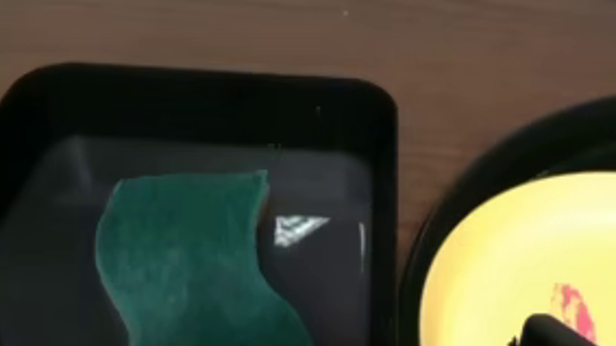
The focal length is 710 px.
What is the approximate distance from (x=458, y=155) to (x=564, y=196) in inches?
2.58

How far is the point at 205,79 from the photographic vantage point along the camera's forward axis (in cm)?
34.6

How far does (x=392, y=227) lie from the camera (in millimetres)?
301

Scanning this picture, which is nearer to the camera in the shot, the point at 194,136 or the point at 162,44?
the point at 194,136

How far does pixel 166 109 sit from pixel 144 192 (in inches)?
2.96

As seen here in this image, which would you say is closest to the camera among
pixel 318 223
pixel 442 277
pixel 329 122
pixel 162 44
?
pixel 442 277

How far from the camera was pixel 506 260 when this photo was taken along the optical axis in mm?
295

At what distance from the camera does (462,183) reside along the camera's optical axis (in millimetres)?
321

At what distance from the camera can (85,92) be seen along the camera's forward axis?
1.163 feet

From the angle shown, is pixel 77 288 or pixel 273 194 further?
pixel 273 194

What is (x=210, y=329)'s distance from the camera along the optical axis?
247 mm

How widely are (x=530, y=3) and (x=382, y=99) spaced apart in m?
0.206

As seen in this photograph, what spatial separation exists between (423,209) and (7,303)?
186 mm

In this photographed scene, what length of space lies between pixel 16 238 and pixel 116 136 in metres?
0.079

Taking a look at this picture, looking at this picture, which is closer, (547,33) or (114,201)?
(114,201)

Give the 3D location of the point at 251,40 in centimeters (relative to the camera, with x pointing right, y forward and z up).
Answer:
(-3.7, 44.6, 8.5)

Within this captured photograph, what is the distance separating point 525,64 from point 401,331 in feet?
0.739

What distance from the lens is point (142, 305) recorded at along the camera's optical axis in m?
0.255

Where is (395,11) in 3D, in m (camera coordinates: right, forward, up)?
(0.058, 0.473, 0.109)

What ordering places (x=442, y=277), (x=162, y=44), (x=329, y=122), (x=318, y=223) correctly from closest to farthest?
(x=442, y=277) < (x=318, y=223) < (x=329, y=122) < (x=162, y=44)

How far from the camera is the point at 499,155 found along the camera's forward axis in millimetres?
338

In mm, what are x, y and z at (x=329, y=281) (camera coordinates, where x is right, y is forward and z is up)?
(8, 301, -44)

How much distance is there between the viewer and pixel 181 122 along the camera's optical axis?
1.188 ft
